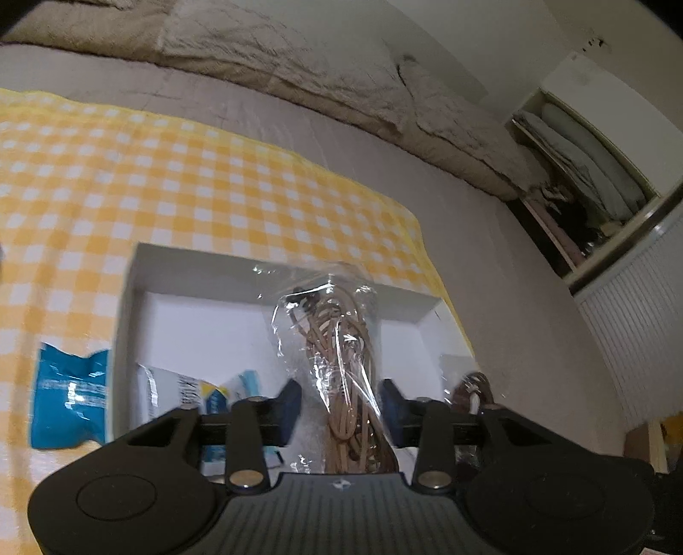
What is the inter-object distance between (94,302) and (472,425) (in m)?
0.240

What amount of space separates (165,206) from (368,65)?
0.744m

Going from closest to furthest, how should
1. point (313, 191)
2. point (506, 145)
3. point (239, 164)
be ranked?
point (239, 164) → point (313, 191) → point (506, 145)

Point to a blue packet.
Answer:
[71,397]

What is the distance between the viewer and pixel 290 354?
15.6 centimetres

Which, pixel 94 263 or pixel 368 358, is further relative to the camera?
pixel 94 263

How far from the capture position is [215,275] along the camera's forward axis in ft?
0.721

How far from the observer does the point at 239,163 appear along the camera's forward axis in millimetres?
364

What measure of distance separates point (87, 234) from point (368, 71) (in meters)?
0.800

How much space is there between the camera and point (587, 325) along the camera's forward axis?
970 mm

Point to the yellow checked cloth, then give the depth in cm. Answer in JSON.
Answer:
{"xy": [170, 170], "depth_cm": 29.1}

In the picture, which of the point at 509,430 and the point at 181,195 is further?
the point at 181,195

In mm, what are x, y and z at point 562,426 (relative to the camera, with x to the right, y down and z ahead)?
(421, 215, 472)

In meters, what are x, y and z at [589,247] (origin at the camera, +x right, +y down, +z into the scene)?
(1.049, -0.276, 1.026)

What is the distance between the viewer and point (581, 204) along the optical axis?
114.0 cm

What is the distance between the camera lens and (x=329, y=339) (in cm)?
14.7

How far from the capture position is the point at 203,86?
1.494 ft

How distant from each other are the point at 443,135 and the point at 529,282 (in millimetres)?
524

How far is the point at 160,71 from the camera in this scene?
41.4cm
